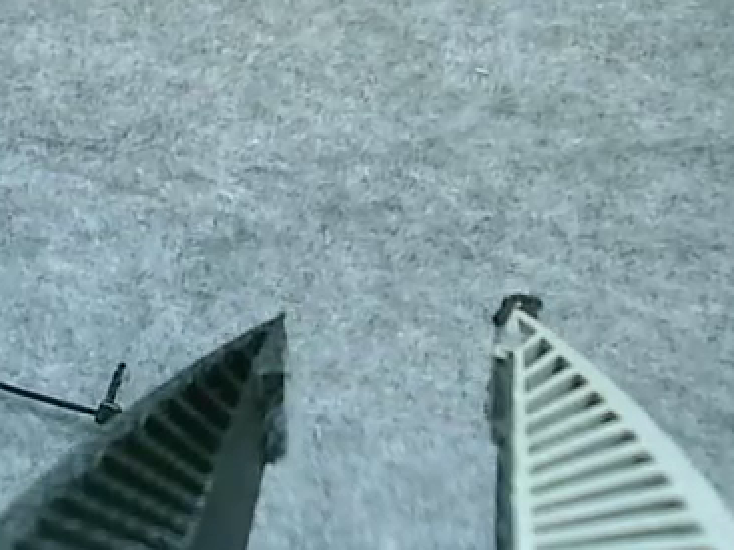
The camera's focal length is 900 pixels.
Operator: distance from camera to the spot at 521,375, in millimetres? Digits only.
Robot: 117
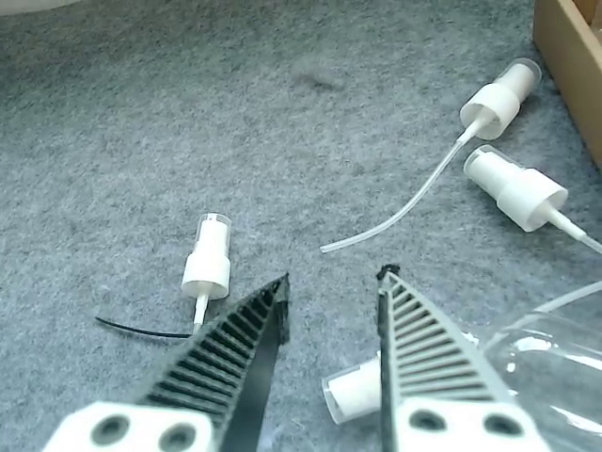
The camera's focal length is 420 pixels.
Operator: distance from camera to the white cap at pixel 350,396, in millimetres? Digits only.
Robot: 160
